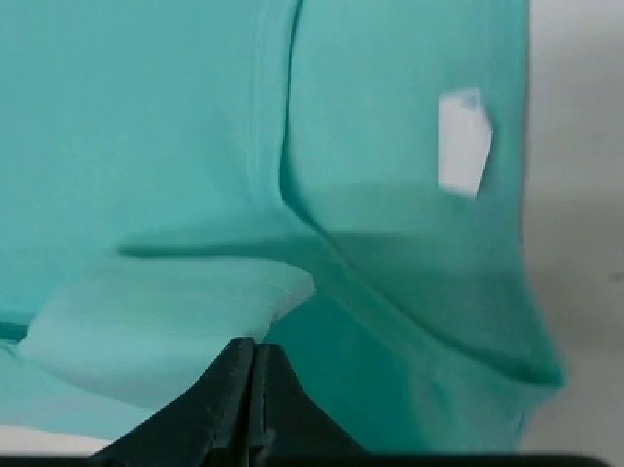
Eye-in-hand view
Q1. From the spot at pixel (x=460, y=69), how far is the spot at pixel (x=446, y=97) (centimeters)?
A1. 0.9 centimeters

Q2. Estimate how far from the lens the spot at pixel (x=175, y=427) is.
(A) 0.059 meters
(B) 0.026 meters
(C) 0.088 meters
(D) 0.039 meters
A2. C

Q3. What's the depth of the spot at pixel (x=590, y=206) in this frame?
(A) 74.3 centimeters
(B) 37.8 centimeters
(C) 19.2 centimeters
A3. C

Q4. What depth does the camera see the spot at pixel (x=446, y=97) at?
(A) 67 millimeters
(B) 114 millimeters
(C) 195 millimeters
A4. C

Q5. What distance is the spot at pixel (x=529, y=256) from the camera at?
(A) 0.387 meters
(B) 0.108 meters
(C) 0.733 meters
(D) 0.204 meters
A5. D

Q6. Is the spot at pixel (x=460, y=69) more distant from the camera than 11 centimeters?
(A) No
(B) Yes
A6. B

